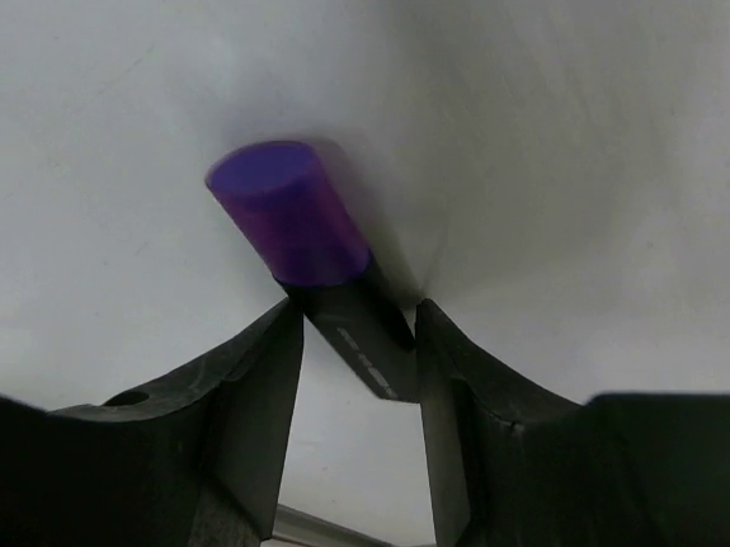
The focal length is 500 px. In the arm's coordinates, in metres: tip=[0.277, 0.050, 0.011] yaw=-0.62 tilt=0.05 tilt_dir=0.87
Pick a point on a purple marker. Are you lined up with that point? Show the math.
Purple marker: pixel (273, 189)
Where the gripper would land: (357, 307)
Error right in the image: about -0.015 m
Error up in the image: about 0.058 m
Image right, in the arm's axes = (cos(yaw), sin(yaw)) = (cos(-0.62), sin(-0.62)) = (0.814, -0.581)
Image up, in the arm's axes = (-sin(yaw), cos(yaw)) = (0.581, 0.814)
Move = error right * image right + error up * image up = -0.015 * (0.814, -0.581) + 0.058 * (0.581, 0.814) = (0.021, 0.056) m
Goal = tip + move = (0.277, 0.050) + (0.021, 0.056) = (0.298, 0.106) m
Length of the move = sqrt(0.021^2 + 0.056^2) = 0.060 m
Lined up (within 0.02 m)? 0.060 >= 0.02, so no
